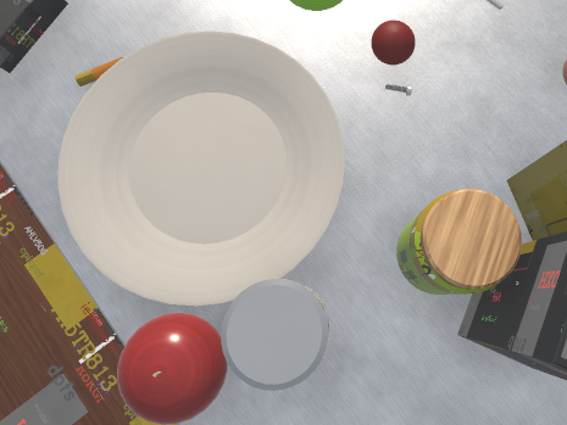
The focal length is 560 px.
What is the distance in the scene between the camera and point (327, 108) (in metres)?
0.472

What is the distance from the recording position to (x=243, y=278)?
462mm

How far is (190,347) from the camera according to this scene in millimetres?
412

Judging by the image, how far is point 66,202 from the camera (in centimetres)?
47.9

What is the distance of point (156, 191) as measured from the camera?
494 mm

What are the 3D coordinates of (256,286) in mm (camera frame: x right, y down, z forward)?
(-16, 46, 358)

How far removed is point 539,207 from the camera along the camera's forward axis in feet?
1.391

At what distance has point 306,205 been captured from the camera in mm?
471

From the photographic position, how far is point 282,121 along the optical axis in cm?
49.2

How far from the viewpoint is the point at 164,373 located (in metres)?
0.404
